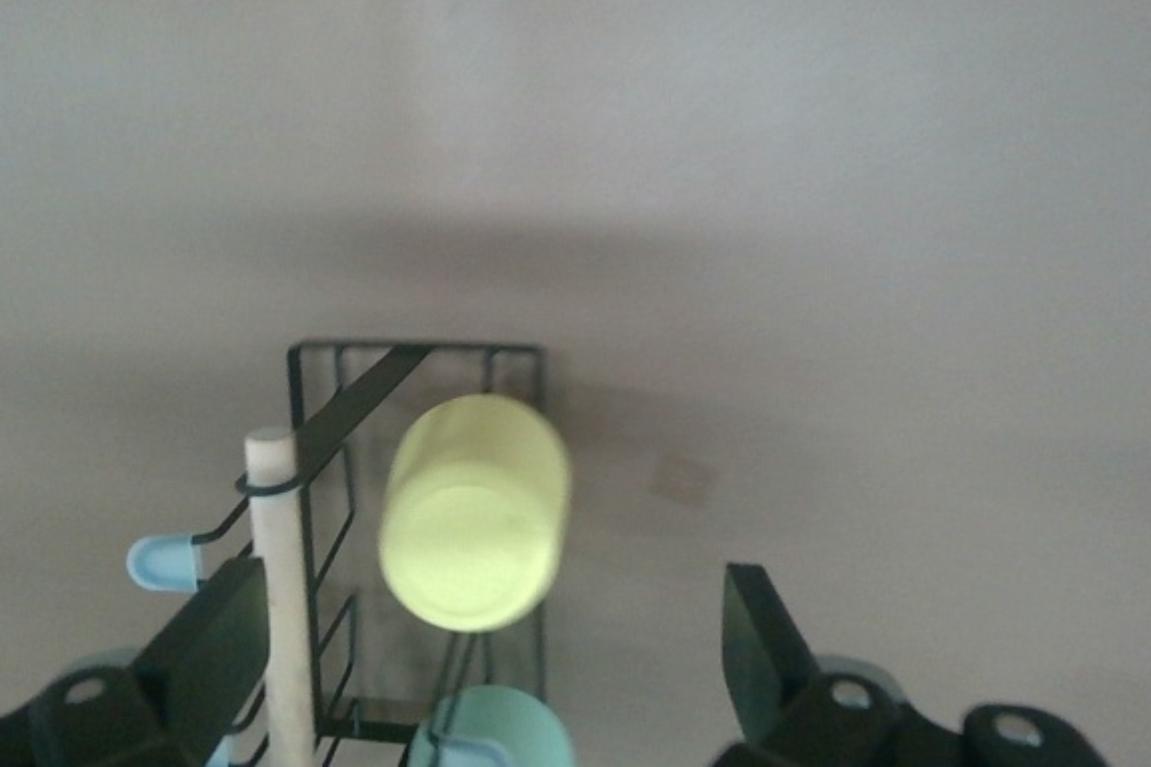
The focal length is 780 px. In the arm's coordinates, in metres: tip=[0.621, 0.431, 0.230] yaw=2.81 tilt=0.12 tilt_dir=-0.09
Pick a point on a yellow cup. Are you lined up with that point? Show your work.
Yellow cup: at (481, 475)
Where the gripper would land: (580, 352)
Offset right in the picture ≈ -0.024 m
Offset up in the picture ≈ -0.013 m
Picture right, in the arm's axes = (cos(yaw), sin(yaw)) = (cos(2.81), sin(2.81)) = (-0.946, 0.326)
Picture up, in the arm's axes = (-sin(yaw), cos(yaw)) = (-0.326, -0.946)
Move = offset right × picture right + offset up × picture up = -0.024 × (-0.946, 0.326) + (-0.013) × (-0.326, -0.946) = (0.027, 0.004) m
Goal = tip + move = (0.621, 0.431) + (0.027, 0.004) = (0.648, 0.435) m
Length of the move = √(0.027² + 0.004²) = 0.027 m
Lined up (within 0.02 m)? 0.027 ≥ 0.02, so no
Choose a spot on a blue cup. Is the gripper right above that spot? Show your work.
Blue cup: at (165, 561)
Where the gripper would land: (580, 352)
Offset right in the picture ≈ -0.130 m
Offset up in the picture ≈ -0.040 m
Picture right, in the arm's axes = (cos(yaw), sin(yaw)) = (cos(2.81), sin(2.81)) = (-0.946, 0.326)
Picture up, in the arm's axes = (-sin(yaw), cos(yaw)) = (-0.326, -0.946)
Move = offset right × picture right + offset up × picture up = -0.130 × (-0.946, 0.326) + (-0.040) × (-0.326, -0.946) = (0.136, -0.005) m
Goal = tip + move = (0.621, 0.431) + (0.136, -0.005) = (0.757, 0.426) m
Length of the move = √(0.136² + (-0.005)²) = 0.136 m
Lined up (within 0.02 m)? 0.136 ≥ 0.02, so no
